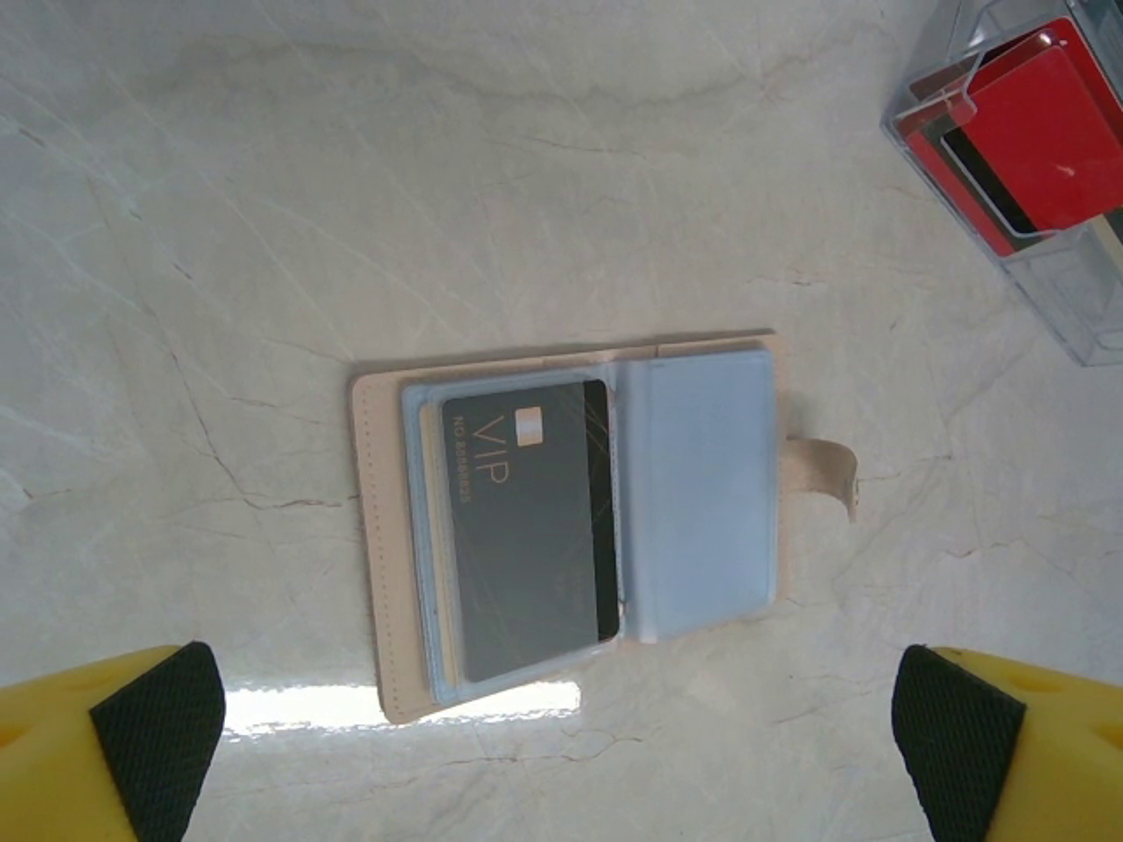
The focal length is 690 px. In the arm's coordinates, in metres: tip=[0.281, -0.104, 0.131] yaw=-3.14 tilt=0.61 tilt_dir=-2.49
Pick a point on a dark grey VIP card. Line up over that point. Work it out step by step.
Dark grey VIP card: at (523, 451)
Going straight down, the gripper lands at: (353, 516)
Error right in the picture ~ 0.047 m
Error up in the picture ~ 0.017 m
Picture right, in the arm's axes = (cos(yaw), sin(yaw)) = (cos(-3.14), sin(-3.14)) = (-1.000, -0.002)
Picture up, in the arm's axes = (-sin(yaw), cos(yaw)) = (0.002, -1.000)
Move = error right * picture right + error up * picture up = 0.047 * (-1.000, -0.002) + 0.017 * (0.002, -1.000) = (-0.047, -0.017) m
Target = tip + move = (0.281, -0.104) + (-0.047, -0.017) = (0.234, -0.121) m
Length of the move = sqrt((-0.047)**2 + (-0.017)**2) = 0.050 m
Lined up to begin with (within 0.02 m)? 0.050 >= 0.02, so no
